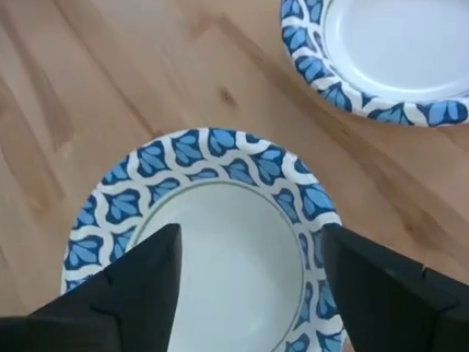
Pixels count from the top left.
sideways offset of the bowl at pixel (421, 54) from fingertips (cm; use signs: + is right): 12.6
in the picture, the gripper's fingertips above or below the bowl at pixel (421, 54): below
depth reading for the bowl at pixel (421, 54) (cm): 25.0
